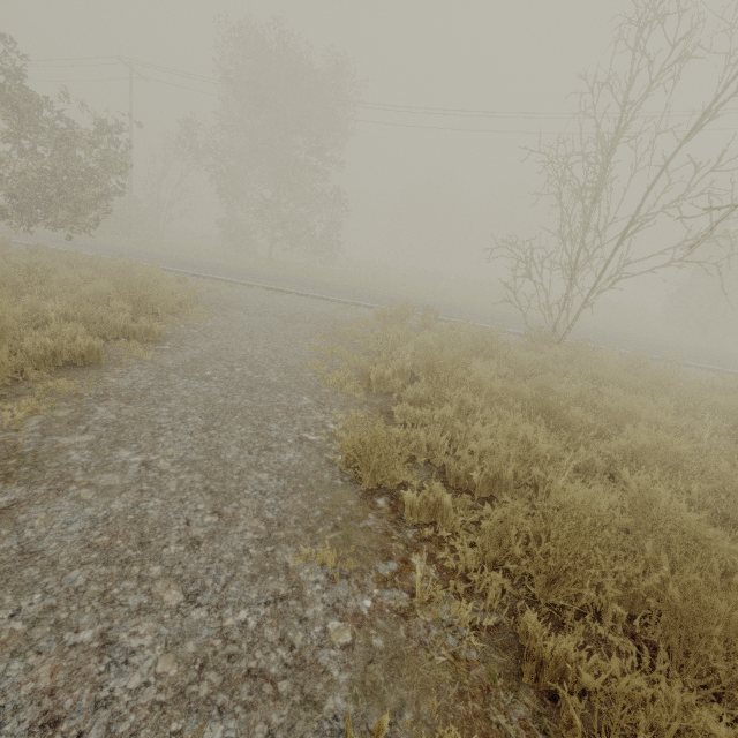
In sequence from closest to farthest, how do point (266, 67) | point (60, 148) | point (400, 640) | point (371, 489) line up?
1. point (400, 640)
2. point (371, 489)
3. point (60, 148)
4. point (266, 67)

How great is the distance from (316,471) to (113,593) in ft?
5.58

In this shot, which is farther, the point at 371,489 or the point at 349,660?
the point at 371,489

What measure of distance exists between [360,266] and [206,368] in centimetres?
3006

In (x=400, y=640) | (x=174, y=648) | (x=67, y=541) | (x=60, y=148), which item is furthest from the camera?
(x=60, y=148)

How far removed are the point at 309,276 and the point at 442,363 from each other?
19.6m

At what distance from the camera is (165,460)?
3.23 metres

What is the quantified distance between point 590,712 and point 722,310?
1094 inches

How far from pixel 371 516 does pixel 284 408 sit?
82.7 inches

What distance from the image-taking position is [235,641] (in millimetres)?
1876

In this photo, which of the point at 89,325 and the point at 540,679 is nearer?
the point at 540,679

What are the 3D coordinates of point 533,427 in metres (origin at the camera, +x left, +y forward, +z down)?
(-1.52, 3.42, 0.54)

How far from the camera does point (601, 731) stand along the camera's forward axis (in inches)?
68.6

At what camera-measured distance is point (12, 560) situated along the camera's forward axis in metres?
2.11

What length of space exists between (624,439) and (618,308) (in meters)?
30.2

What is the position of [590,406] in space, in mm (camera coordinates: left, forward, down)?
(-3154, 5242, 532)

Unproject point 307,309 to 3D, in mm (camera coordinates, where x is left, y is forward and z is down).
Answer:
(1855, 11094, -1785)

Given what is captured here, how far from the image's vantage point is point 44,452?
308 centimetres

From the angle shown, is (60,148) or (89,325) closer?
(89,325)

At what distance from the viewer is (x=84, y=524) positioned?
2.44 metres

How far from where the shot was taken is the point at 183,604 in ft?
6.62

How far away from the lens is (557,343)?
9367mm

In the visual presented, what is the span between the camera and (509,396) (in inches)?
217
